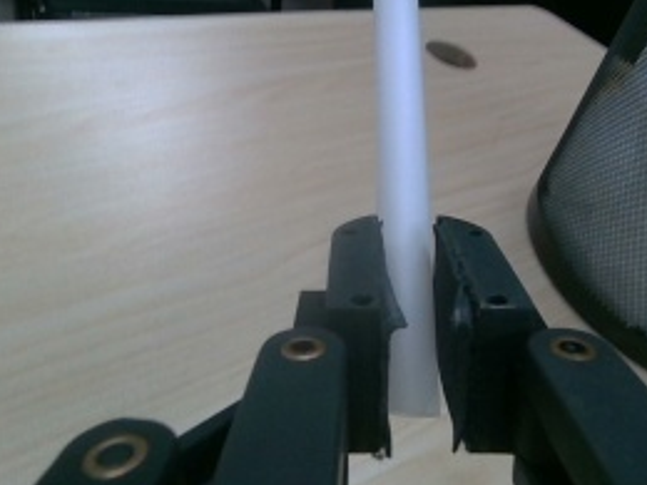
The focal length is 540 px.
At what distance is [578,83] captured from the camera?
51.1 centimetres

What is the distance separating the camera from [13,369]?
19.1 centimetres

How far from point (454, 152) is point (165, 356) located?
0.238 metres

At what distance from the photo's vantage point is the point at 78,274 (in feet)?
0.734

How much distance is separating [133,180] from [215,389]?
0.120 meters

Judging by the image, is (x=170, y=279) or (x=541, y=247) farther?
(x=541, y=247)

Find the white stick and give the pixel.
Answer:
(401, 143)

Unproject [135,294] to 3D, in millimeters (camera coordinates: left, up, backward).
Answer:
(76, -21, -223)

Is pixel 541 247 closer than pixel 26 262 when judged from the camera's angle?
No

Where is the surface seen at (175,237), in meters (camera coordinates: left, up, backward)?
(0.067, 0.002, -0.249)

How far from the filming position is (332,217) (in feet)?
0.935

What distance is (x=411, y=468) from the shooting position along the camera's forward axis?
0.200 m

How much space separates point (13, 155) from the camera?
0.856 feet

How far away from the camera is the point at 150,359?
0.675 feet

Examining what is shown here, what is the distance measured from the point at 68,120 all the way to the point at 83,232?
8.2 cm

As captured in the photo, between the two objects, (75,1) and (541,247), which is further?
(75,1)

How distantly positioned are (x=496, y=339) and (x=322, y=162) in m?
0.250

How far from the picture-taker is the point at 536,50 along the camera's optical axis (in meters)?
0.544
